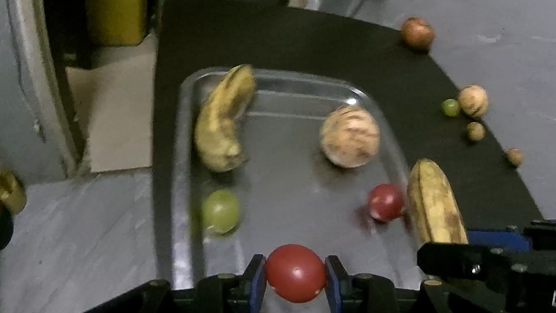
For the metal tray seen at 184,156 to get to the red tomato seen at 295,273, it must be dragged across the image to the right.
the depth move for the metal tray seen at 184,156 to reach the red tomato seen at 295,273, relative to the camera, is closer
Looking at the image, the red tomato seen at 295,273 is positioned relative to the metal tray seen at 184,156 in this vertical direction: down.
